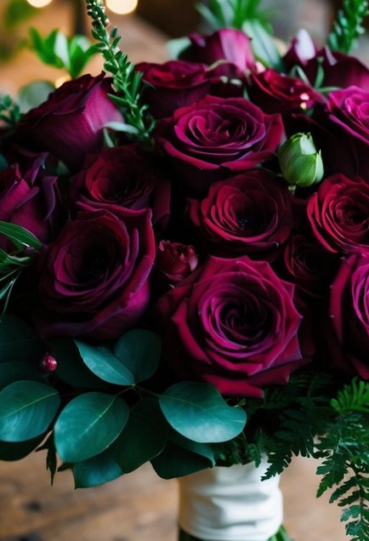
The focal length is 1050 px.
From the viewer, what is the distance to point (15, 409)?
0.60m

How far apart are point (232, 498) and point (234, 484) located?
0.01 metres

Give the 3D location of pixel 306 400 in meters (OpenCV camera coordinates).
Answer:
(0.07, 0.07, 0.59)

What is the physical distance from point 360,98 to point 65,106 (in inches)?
7.3

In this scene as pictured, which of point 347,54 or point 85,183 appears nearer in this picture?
point 85,183

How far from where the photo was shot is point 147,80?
0.69m

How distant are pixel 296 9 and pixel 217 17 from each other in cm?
220

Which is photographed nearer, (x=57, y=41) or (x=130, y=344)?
(x=130, y=344)

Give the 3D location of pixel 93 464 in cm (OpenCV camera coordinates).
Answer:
(-5, 11, 61)

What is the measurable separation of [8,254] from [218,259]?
0.13 metres

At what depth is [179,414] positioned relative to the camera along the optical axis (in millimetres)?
576

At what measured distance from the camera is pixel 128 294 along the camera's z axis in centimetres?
57

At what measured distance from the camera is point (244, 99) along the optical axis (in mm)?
651

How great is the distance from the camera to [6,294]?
638mm

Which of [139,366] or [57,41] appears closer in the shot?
[139,366]

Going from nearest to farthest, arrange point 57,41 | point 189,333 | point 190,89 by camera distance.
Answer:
1. point 189,333
2. point 190,89
3. point 57,41

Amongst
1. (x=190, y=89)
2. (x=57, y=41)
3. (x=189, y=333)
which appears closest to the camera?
(x=189, y=333)

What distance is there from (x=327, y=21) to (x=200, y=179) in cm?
214

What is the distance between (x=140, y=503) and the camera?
95cm

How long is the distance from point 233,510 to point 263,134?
0.26 meters

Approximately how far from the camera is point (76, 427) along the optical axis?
0.59 m

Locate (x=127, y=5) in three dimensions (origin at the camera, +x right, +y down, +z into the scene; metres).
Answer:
(-0.18, -0.84, 3.31)

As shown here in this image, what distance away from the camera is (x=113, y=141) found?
686 mm
